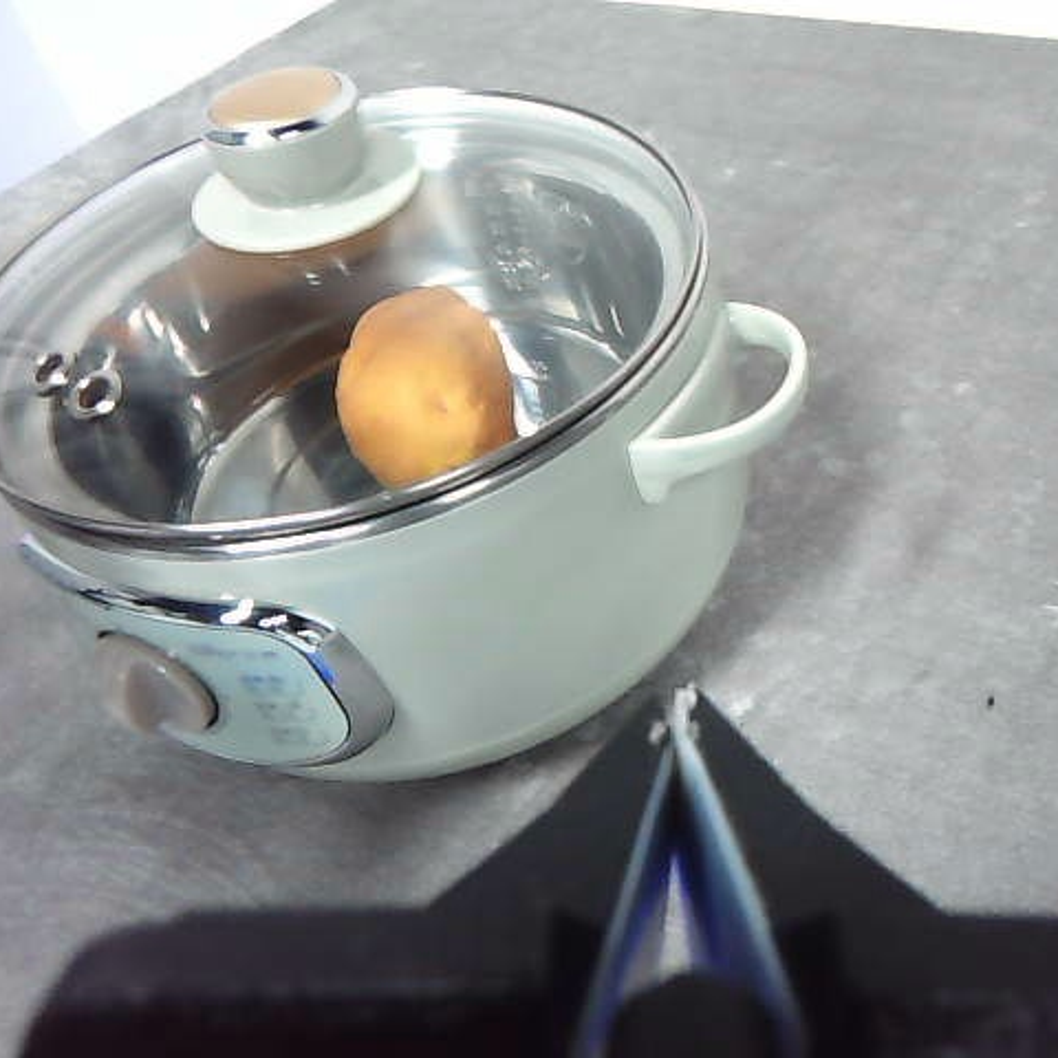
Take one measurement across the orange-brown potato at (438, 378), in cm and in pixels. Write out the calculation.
Physical size ≈ 6.1 cm
Edge pixels: (338, 412), (504, 357)
Apparent size = √((504 − 338)² + (412 − 357)²) = 175 px
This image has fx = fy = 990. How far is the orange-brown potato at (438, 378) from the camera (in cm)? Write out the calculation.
Distance from the camera = focal length × physical size / apparent size = 990 × 6.1 / 175 = 34.5 cm
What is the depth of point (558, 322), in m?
0.42
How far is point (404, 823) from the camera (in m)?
0.34
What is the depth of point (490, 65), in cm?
78.4
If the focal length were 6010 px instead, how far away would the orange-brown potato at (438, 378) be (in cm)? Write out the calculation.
Distance from the camera = focal length × physical size / apparent size = 6010 × 6.1 / 175 = 209.5 cm
